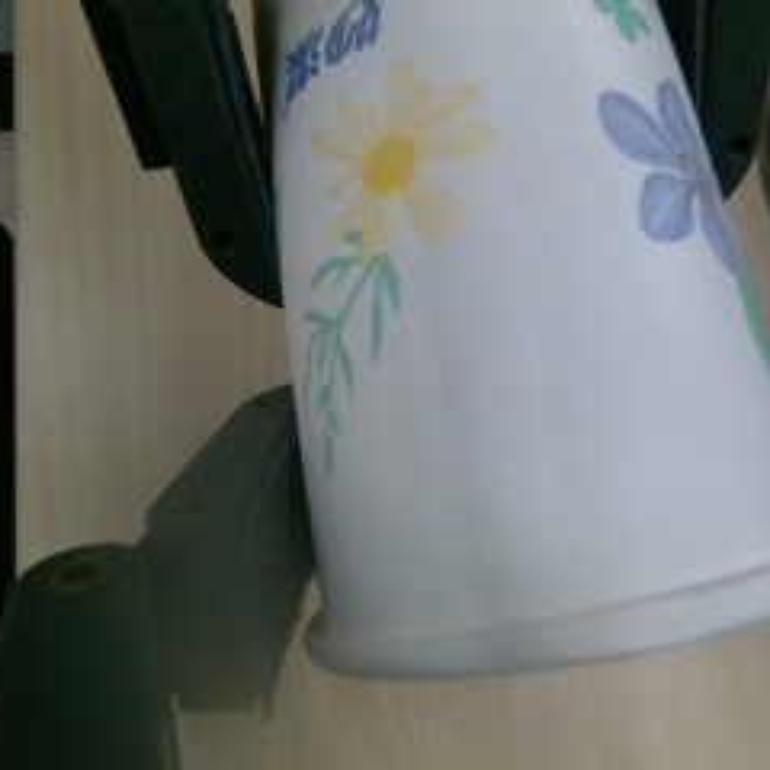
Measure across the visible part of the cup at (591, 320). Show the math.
Actual size ~ 4.3 cm
Edge pixels: (289, 344), (756, 307)
Size in pixels = sqrt((756 - 289)**2 + (344 - 307)**2) = 468 px
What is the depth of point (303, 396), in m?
0.066
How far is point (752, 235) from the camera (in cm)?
20.1
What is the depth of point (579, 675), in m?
0.168
